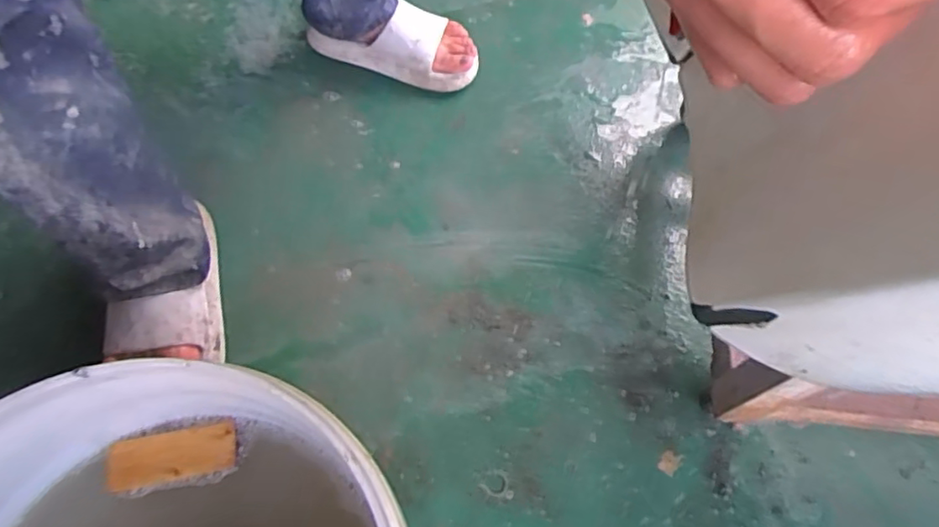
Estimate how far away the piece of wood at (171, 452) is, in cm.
41.7
